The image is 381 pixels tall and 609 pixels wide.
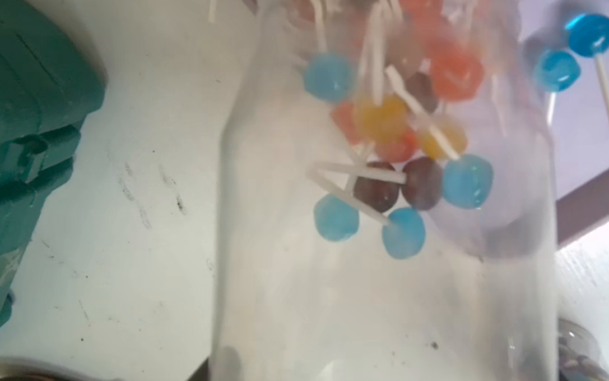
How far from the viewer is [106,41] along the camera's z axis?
0.603 ft

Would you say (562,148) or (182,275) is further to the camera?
(182,275)

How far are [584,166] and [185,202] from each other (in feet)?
0.621

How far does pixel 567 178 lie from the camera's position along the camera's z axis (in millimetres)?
140

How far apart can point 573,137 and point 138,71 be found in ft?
0.628

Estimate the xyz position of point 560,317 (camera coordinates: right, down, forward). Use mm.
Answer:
(126, 59, 170)

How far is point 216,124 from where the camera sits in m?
0.185

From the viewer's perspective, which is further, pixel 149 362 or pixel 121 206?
pixel 149 362

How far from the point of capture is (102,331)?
0.275m

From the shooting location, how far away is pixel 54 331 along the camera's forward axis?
290mm

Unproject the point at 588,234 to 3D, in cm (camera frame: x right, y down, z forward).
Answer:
(12.7, 1.9, 14.9)

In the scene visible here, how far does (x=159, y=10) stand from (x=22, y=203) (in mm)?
101

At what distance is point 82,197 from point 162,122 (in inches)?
2.78

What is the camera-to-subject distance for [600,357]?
0.168 metres

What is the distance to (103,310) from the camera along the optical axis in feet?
0.872

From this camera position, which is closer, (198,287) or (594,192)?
(594,192)

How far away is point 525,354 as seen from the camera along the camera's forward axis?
65 millimetres

